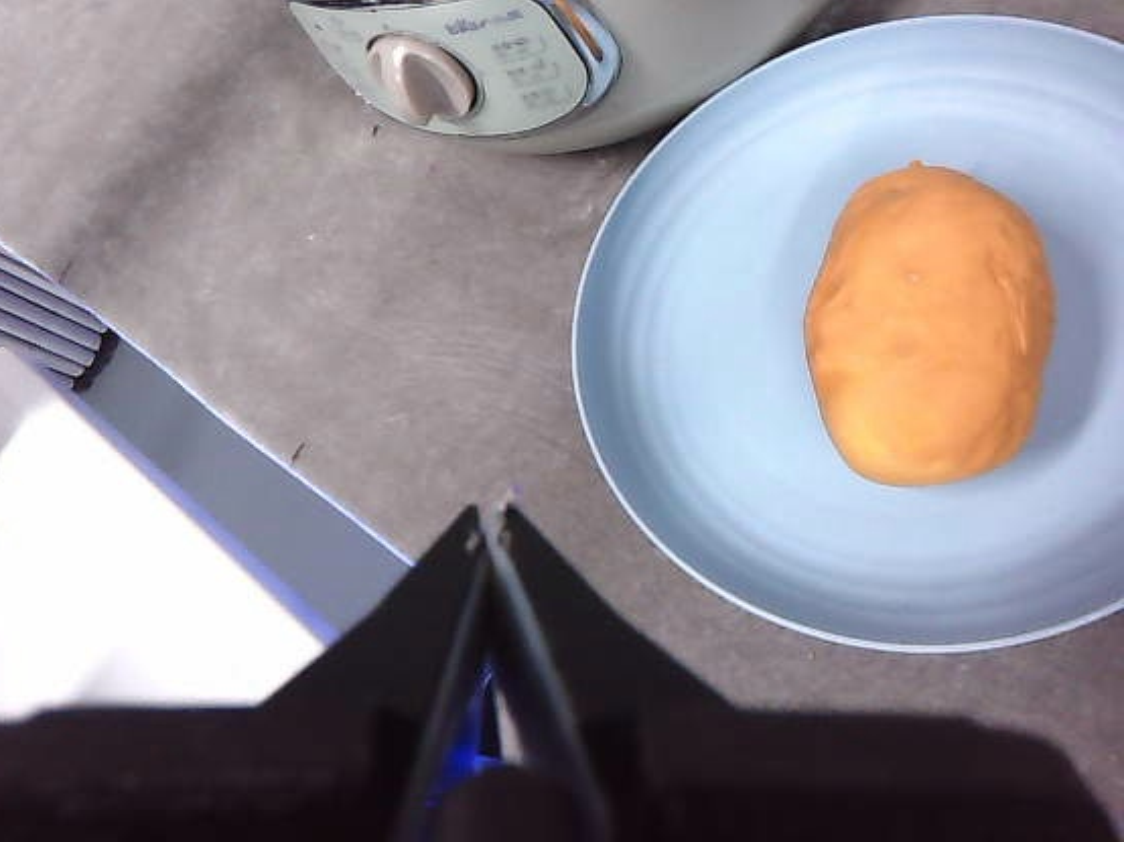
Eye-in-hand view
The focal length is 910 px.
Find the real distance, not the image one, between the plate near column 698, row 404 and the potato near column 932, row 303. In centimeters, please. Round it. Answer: 9 cm
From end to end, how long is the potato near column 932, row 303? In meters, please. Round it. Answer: 0.09 m
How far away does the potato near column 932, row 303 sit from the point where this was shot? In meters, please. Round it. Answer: 0.23 m
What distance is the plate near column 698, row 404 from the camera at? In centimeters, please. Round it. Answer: 31 cm
